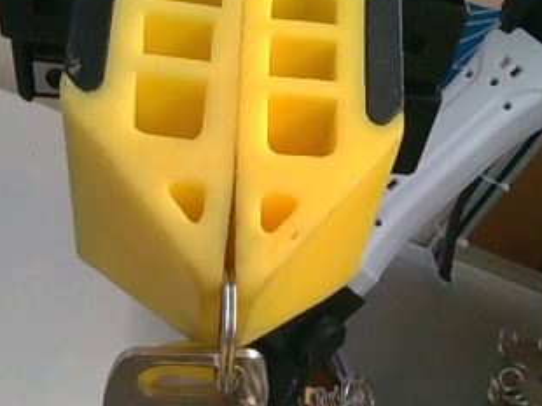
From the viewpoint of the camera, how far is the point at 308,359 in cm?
46.0

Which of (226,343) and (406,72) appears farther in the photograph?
(406,72)

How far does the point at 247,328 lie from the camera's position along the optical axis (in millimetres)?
94

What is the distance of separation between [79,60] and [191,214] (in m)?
0.028

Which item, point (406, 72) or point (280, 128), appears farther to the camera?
point (406, 72)

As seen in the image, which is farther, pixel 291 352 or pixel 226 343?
pixel 291 352

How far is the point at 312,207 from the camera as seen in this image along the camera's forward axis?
0.096 metres

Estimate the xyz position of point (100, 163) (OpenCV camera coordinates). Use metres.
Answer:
(-0.024, -0.005, 0.096)

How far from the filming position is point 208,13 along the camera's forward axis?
10.7cm

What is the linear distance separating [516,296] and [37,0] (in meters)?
0.810

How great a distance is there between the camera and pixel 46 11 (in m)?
0.148

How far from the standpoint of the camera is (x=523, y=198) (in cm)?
104.9

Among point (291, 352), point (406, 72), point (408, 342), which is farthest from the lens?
point (408, 342)

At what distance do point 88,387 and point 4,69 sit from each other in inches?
15.63

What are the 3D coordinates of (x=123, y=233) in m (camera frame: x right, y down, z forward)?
(-0.021, 0.005, 0.099)

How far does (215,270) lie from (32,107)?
2.210ft

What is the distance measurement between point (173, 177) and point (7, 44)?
69.1 centimetres

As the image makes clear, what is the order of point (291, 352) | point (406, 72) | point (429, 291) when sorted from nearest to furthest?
1. point (406, 72)
2. point (291, 352)
3. point (429, 291)

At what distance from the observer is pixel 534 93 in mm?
432

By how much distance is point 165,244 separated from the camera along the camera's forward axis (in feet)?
0.302

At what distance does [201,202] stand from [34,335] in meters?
0.442

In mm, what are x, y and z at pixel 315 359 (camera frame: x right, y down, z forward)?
(30, 107, 466)

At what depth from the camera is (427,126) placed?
169 millimetres
